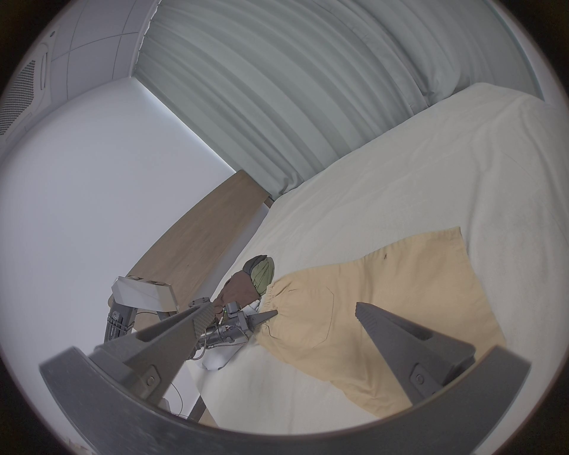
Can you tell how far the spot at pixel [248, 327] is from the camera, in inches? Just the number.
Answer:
12.5
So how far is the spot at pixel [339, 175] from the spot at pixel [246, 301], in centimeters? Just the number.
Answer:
77.4
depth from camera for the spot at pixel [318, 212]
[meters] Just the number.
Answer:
0.668
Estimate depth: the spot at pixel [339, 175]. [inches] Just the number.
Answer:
32.0
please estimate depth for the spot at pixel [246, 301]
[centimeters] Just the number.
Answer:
49.7
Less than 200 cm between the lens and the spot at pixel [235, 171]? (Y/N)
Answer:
Y
